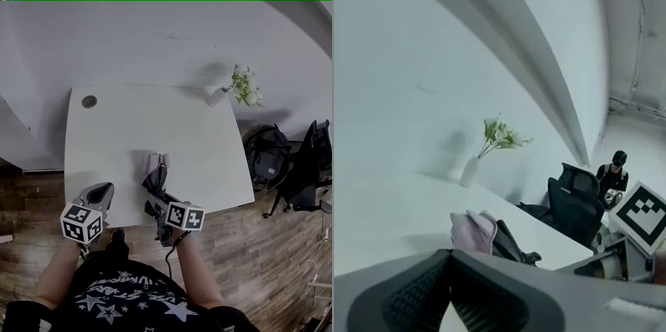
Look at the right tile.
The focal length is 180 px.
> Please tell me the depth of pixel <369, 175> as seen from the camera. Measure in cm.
Roughly 38.4 cm
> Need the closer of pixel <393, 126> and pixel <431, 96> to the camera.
Pixel <393, 126>
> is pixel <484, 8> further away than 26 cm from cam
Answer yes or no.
Yes
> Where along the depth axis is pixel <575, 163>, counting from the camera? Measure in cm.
Roughly 330.0 cm
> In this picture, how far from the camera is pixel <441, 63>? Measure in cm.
Roughly 52.6 cm
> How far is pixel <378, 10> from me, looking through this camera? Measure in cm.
Roughly 29.8 cm
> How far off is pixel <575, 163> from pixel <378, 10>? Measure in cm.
Roughly 345.2 cm
